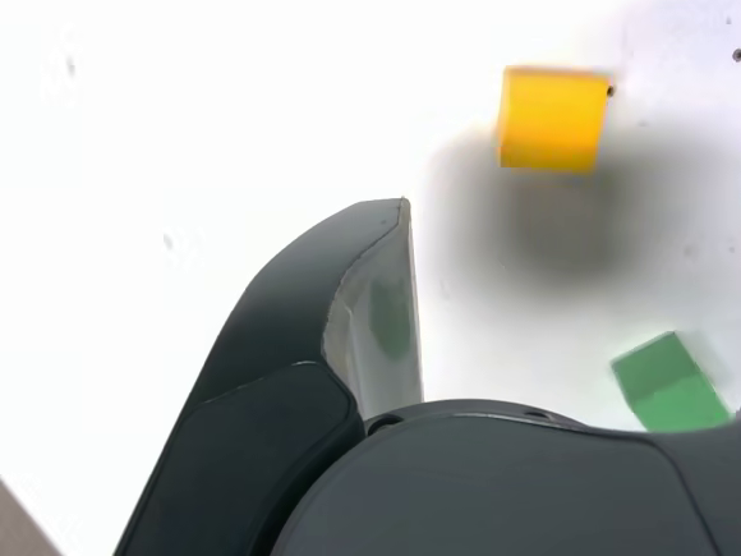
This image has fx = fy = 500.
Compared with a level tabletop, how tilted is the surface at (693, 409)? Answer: 5 deg
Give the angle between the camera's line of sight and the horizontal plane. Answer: 61 deg
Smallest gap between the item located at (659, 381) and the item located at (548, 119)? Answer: 123 millimetres
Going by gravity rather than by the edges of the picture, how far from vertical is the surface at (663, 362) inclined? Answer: 3 deg
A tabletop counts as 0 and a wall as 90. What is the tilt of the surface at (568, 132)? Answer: 7 deg
